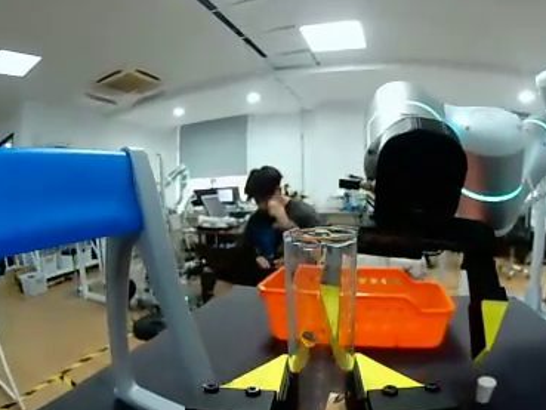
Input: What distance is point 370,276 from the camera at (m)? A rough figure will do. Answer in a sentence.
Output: The depth of point 370,276 is 0.5 m.
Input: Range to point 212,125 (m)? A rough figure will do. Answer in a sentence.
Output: In camera coordinates, point 212,125 has a depth of 6.0 m.
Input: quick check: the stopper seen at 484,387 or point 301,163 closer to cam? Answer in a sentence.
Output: Weighing the stopper seen at 484,387 against point 301,163 for camera distance, the nearer is the stopper seen at 484,387.
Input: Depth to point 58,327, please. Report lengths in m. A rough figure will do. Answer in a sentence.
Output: Seen from the camera, point 58,327 lies at a depth of 2.1 m.
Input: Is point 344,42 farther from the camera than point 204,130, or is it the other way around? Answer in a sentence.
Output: For point 344,42 versus point 204,130, the deeper object is point 204,130.
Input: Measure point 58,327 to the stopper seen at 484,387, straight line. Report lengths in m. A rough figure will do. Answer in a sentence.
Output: The segment joining point 58,327 and the stopper seen at 484,387 has a length of 2.9 m.
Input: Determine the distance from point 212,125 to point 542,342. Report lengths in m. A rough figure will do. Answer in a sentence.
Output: In the real scene, point 212,125 and point 542,342 are separated by 6.2 m, point to point.
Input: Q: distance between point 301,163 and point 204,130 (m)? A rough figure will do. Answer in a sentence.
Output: A string stretched from point 301,163 to point 204,130 would measure 2.1 m.
